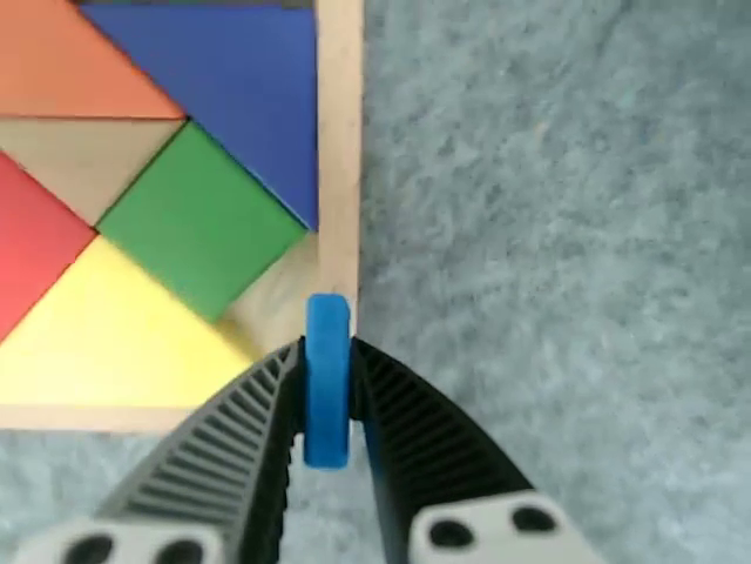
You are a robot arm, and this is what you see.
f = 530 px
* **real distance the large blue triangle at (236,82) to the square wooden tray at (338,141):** 2.4 cm
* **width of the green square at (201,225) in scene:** 3.4 cm
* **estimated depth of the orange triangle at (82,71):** 11.1 cm
